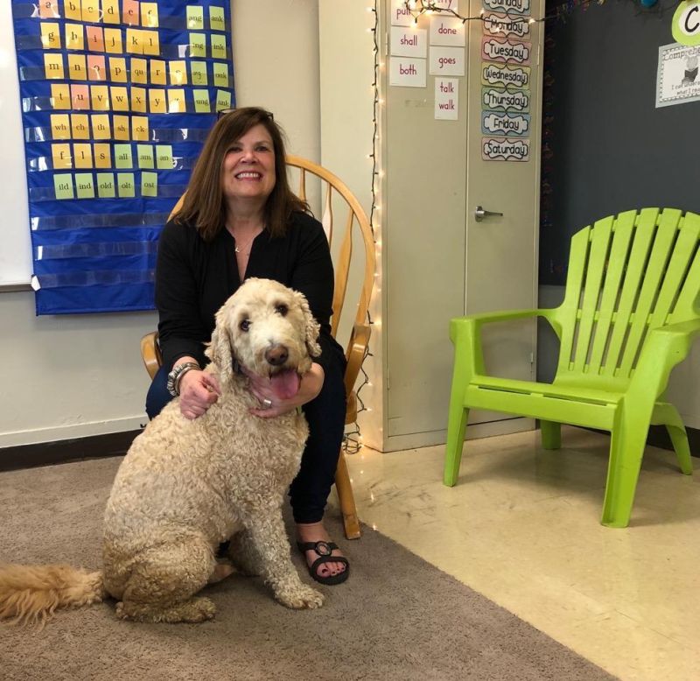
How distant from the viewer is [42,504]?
223 centimetres

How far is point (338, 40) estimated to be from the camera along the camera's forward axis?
281 centimetres

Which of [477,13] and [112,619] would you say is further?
[477,13]

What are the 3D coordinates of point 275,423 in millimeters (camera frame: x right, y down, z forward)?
(-171, 189, 1490)

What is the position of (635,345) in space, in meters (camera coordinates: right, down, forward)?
(1.06, 0.02, 2.42)

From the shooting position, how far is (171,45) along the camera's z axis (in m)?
2.65

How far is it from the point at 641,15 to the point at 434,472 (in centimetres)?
202

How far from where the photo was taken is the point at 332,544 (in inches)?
70.2

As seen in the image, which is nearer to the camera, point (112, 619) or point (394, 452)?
point (112, 619)

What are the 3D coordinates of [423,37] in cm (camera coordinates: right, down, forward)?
(30, -122, 262)

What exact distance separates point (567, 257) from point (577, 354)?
66 centimetres

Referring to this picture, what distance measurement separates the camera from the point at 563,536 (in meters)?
1.94

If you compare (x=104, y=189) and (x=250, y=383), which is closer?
(x=250, y=383)

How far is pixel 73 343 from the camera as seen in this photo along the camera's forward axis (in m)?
2.70

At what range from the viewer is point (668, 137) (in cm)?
260

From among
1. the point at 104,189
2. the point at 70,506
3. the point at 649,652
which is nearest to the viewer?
the point at 649,652

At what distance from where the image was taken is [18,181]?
2.54m

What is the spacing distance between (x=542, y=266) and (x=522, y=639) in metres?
2.10

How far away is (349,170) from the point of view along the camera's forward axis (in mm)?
2816

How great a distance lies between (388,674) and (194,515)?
522mm

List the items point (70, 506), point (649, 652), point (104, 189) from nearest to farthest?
point (649, 652) < point (70, 506) < point (104, 189)

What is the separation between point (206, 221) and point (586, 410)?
1278mm

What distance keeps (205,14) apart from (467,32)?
1.08 metres
